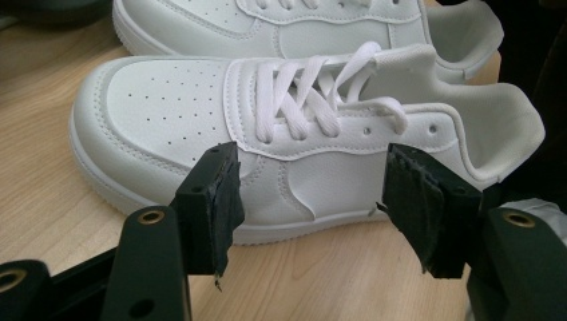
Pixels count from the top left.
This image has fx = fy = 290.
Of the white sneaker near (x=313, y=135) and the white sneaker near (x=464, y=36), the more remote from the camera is the white sneaker near (x=464, y=36).
